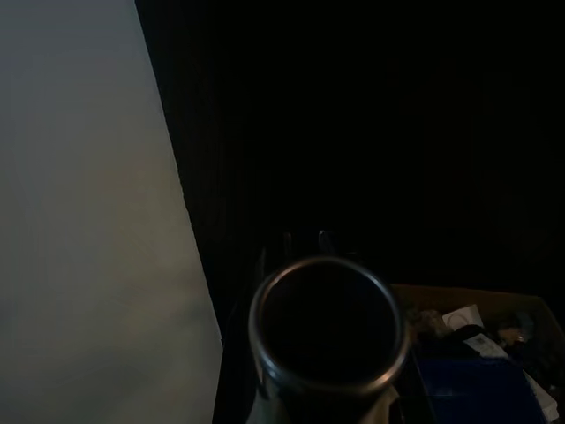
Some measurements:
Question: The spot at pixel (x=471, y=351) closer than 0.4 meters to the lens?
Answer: no

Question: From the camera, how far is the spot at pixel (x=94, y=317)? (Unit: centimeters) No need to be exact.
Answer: 44 centimeters

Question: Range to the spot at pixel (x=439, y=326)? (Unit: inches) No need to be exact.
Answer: 28 inches

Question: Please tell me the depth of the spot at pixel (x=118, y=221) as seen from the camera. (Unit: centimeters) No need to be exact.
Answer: 37 centimeters

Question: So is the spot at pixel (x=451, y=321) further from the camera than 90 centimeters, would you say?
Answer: no

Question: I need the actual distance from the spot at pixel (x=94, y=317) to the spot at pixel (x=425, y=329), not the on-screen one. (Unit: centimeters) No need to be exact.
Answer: 59 centimeters

